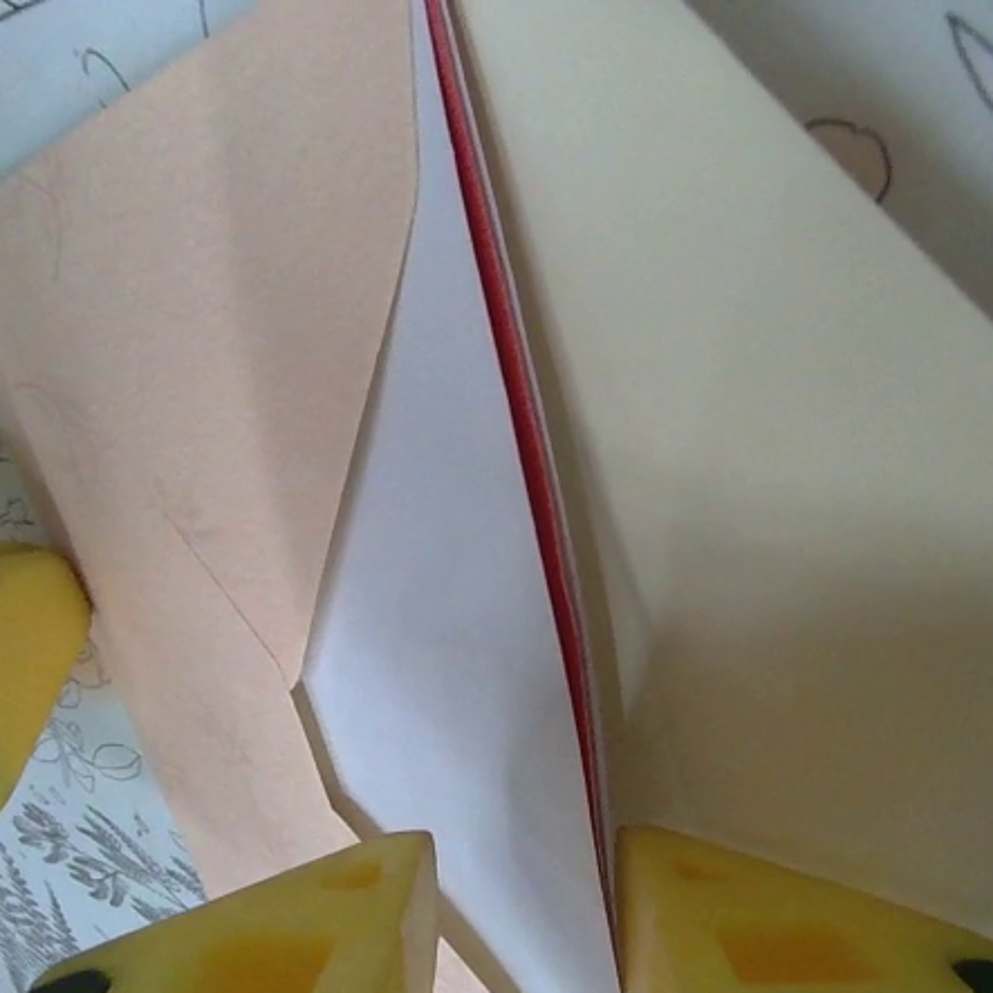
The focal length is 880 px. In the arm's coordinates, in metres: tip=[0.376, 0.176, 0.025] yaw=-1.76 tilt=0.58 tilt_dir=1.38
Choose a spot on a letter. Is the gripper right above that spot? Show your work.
Letter: pixel (442, 673)
Spot straight below the gripper: (578, 808)
Offset right in the picture ≈ -0.019 m
Offset up in the picture ≈ 0.013 m
Picture right, in the arm's axes = (cos(yaw), sin(yaw)) = (cos(-1.76), sin(-1.76)) = (-0.188, -0.982)
Picture up, in the arm's axes = (-sin(yaw), cos(yaw)) = (0.982, -0.188)
Move = offset right × picture right + offset up × picture up = -0.019 × (-0.188, -0.982) + 0.013 × (0.982, -0.188) = (0.016, 0.016) m
Goal = tip + move = (0.376, 0.176) + (0.016, 0.016) = (0.392, 0.192) m
Distance to move = √(0.016² + 0.016²) = 0.023 m
Lined up (within 0.02 m)? 0.023 ≥ 0.02, so no
